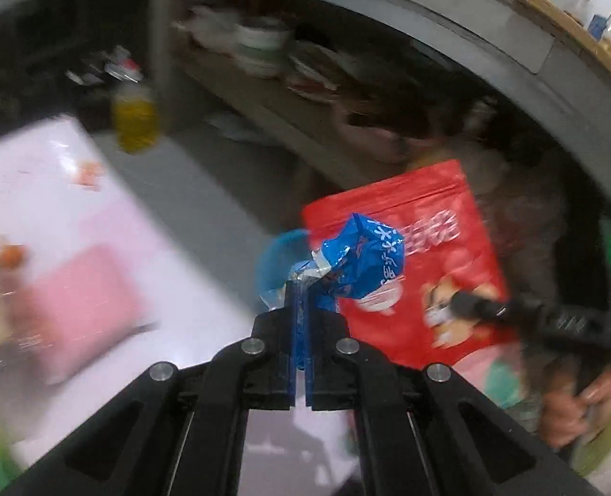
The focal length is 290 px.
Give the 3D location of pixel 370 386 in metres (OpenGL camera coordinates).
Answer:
(0.017, -0.036, -0.068)

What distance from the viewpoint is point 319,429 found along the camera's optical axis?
0.637 feet

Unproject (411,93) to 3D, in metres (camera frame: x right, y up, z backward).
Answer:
(0.272, 0.384, -0.628)

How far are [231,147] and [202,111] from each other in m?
0.216

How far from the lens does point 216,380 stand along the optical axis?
0.224 feet

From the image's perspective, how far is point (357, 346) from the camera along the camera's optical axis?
0.272 ft

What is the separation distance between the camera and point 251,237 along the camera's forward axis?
856 mm

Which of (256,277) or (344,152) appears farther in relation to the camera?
(256,277)

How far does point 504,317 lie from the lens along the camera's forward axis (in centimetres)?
17.1

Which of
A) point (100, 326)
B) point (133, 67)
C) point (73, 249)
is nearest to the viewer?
point (100, 326)

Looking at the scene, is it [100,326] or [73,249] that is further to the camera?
[73,249]

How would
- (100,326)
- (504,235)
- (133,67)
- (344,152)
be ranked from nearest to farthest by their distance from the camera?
(100,326) < (504,235) < (344,152) < (133,67)

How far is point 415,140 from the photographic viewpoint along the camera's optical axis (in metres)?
0.510

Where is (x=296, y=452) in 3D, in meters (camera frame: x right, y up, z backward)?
(-0.006, -0.155, -0.180)

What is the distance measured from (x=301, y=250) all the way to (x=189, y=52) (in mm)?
744

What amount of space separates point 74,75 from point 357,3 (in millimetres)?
1083

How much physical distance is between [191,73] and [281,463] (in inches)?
38.81

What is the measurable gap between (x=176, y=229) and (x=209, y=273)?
179mm

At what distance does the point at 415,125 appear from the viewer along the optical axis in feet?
1.761

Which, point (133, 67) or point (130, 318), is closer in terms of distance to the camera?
point (130, 318)

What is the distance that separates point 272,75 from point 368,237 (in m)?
0.759

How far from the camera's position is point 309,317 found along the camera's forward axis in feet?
0.331

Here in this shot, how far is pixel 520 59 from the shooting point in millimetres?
203
